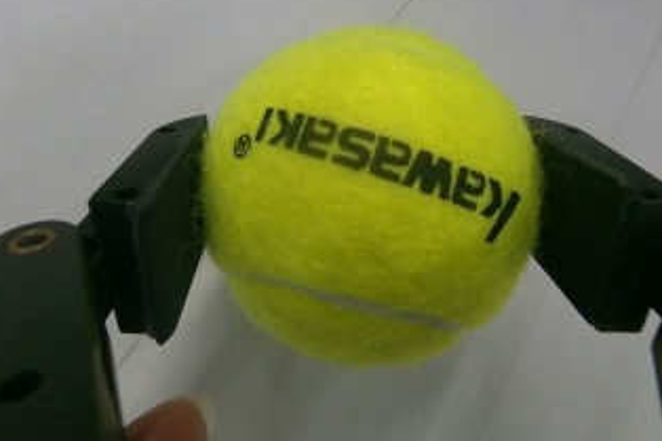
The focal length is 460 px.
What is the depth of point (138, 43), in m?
0.152
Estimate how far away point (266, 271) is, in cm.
8.3
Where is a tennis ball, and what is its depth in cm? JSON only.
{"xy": [372, 161], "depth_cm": 7.6}
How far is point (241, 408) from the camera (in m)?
0.116
